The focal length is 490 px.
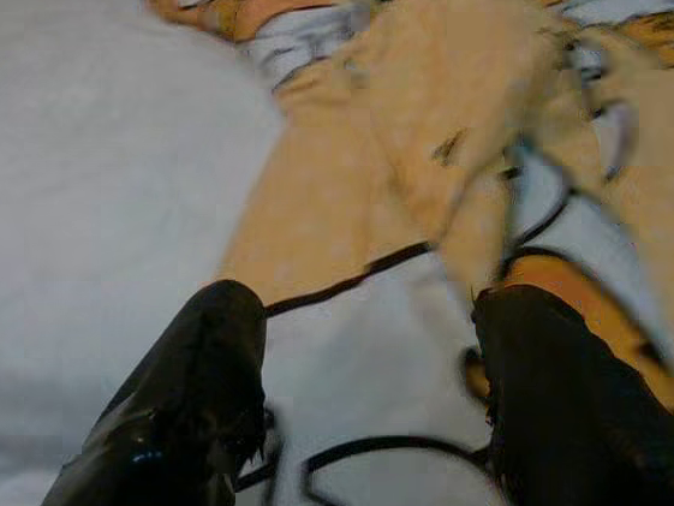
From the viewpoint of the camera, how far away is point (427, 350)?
20.9cm

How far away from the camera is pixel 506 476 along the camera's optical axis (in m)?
0.095

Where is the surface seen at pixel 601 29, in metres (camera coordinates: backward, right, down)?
(-0.446, 0.242, -0.204)

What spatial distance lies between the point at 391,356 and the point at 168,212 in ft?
0.676

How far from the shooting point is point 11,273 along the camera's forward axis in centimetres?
32.3

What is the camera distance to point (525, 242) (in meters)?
0.242

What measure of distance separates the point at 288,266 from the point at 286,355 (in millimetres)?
47

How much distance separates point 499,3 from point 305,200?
260 mm

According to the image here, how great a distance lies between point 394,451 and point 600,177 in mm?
210

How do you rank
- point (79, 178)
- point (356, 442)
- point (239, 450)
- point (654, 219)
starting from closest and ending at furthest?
point (239, 450) → point (356, 442) → point (654, 219) → point (79, 178)

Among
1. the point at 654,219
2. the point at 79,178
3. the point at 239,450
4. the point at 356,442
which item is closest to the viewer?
the point at 239,450

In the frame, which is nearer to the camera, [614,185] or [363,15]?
[614,185]

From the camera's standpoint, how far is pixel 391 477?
20.4 centimetres

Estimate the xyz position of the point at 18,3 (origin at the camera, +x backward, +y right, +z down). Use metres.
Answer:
(-0.820, -0.541, -0.424)

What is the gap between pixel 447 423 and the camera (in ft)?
0.656

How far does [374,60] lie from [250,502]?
322mm

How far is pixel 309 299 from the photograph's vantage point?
236 millimetres

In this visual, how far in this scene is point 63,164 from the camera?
1.335 ft

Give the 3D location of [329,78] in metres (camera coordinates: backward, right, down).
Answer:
(-0.384, -0.006, -0.137)

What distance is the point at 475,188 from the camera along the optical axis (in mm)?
256

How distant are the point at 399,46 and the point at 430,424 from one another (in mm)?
303

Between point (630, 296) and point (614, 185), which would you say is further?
point (614, 185)

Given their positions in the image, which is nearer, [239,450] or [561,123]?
[239,450]
